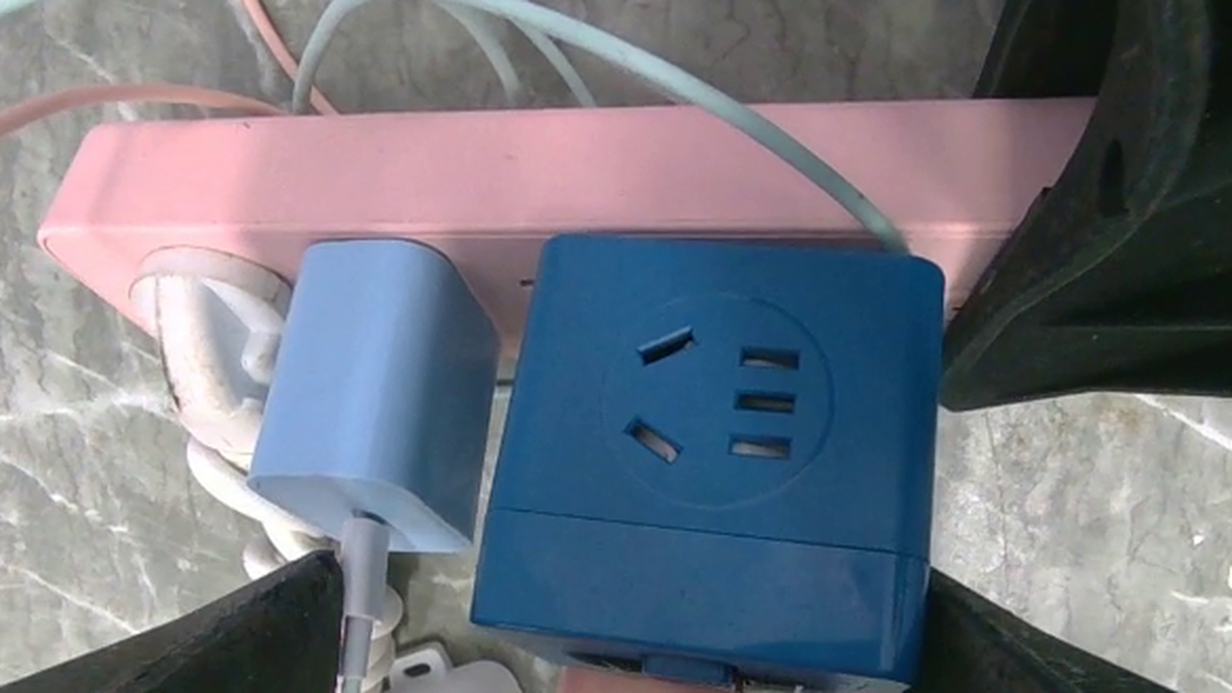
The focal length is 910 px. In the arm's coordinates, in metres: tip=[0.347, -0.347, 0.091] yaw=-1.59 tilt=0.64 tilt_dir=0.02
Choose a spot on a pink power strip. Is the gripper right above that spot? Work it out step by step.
Pink power strip: at (479, 184)
Spot straight below the gripper: (621, 575)
Offset right in the picture ≈ -0.023 m
Offset up in the picture ≈ 0.062 m
Picture right, in the arm's axes = (cos(yaw), sin(yaw)) = (cos(-1.59), sin(-1.59)) = (-0.019, -1.000)
Picture up, in the arm's axes = (-sin(yaw), cos(yaw)) = (1.000, -0.019)
Move = offset right × picture right + offset up × picture up = -0.023 × (-0.019, -1.000) + 0.062 × (1.000, -0.019) = (0.062, 0.022) m
New position = tip + move = (0.347, -0.347) + (0.062, 0.022) = (0.409, -0.325) m
Distance to move = √(0.062² + 0.022²) = 0.066 m
Lined up (within 0.02 m)? 0.066 ≥ 0.02, so no
